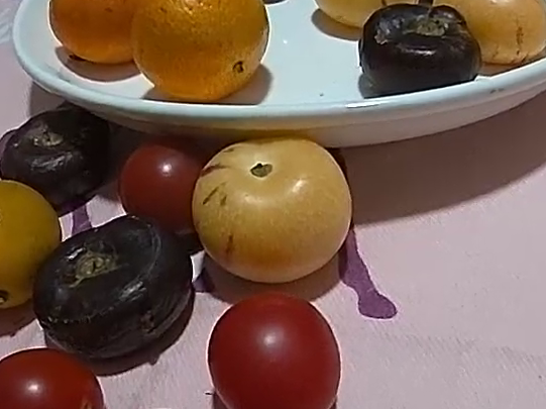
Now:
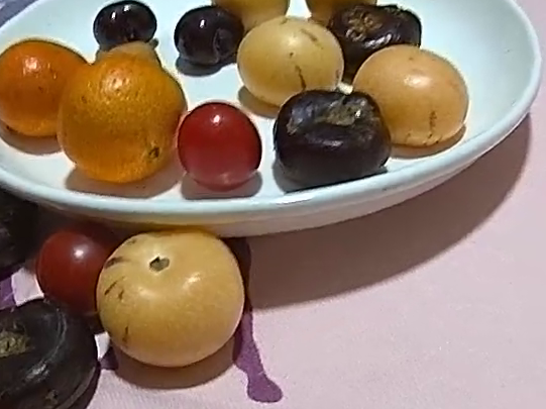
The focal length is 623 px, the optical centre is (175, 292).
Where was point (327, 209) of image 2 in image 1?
[430, 113]
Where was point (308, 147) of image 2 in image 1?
[400, 58]
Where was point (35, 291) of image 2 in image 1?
[118, 212]
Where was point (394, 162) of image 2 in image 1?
[484, 77]
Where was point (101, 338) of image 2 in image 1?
[196, 257]
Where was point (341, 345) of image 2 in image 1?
[452, 259]
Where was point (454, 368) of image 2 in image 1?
out of view
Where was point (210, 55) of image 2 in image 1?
out of view
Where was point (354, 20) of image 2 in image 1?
out of view
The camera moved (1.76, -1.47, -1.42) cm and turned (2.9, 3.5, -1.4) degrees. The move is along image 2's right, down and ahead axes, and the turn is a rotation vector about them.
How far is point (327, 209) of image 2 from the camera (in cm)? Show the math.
Same point in image 1: (430, 113)
Lens distortion: too large to triangulate
Depth by eye: about 16.9 cm
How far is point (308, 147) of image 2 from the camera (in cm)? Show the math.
Same point in image 1: (400, 58)
Lens distortion: too large to triangulate
Depth by eye: about 19.5 cm
